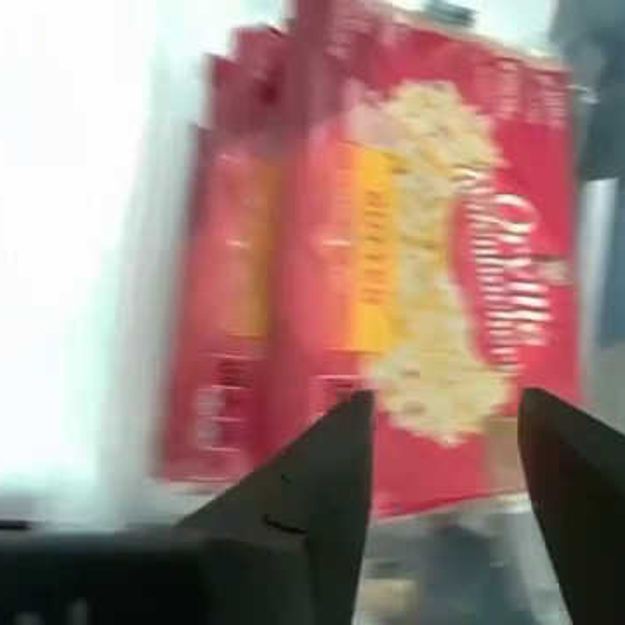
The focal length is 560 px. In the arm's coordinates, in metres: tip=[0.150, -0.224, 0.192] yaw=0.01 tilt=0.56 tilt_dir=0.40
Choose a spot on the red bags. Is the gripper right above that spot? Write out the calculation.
Red bags: pixel (410, 261)
Where the gripper would land: (314, 353)
Gap right in the picture ≈ 0.035 m
Gap up in the picture ≈ 0.027 m
Picture right, in the arm's axes = (cos(yaw), sin(yaw)) = (cos(0.01), sin(0.01)) = (1.000, 0.010)
Picture up, in the arm's axes = (-sin(yaw), cos(yaw)) = (-0.010, 1.000)
Move = gap right × picture right + gap up × picture up = 0.035 × (1.000, 0.010) + 0.027 × (-0.010, 1.000) = (0.035, 0.027) m
Goal = tip + move = (0.150, -0.224) + (0.035, 0.027) = (0.185, -0.197) m
Distance to move = √(0.035² + 0.027²) = 0.044 m
Lined up (within 0.02 m)? 0.044 ≥ 0.02, so no
